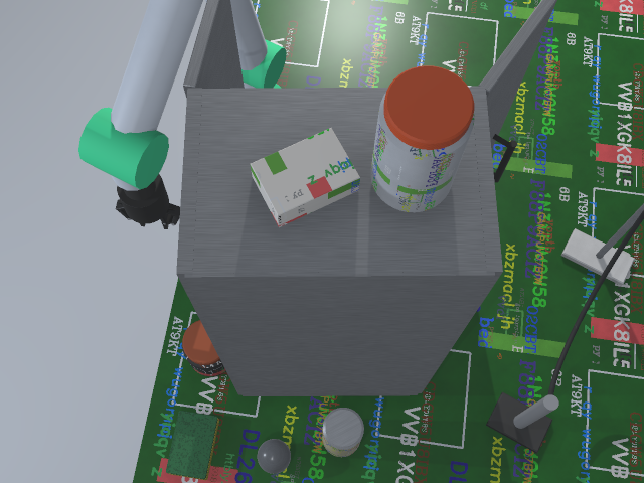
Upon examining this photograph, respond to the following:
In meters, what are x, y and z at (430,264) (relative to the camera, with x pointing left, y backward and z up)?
(-0.107, -0.795, -0.022)

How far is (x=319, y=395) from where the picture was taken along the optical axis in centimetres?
140.9

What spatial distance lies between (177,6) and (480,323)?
0.78 m

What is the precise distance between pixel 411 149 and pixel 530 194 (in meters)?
0.92

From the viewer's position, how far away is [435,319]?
3.092 feet

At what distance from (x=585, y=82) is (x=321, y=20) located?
562mm

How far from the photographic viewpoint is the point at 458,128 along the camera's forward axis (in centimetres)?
68.1

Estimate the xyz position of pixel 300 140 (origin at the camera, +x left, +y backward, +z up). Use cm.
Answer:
(2.3, -84.4, 10.7)

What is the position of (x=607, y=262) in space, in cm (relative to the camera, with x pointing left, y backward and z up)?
(-53.0, -148.9, -3.8)

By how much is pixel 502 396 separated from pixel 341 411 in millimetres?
307

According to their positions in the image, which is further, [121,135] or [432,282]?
[121,135]

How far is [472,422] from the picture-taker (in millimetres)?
1397

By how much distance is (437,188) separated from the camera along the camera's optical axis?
2.505ft

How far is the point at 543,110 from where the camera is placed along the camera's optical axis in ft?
5.32

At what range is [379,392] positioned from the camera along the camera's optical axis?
4.546ft

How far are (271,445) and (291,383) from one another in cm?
11.5

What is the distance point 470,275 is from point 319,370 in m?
0.47

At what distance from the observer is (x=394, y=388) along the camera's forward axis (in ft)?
4.43

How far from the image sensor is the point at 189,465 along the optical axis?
4.395 feet
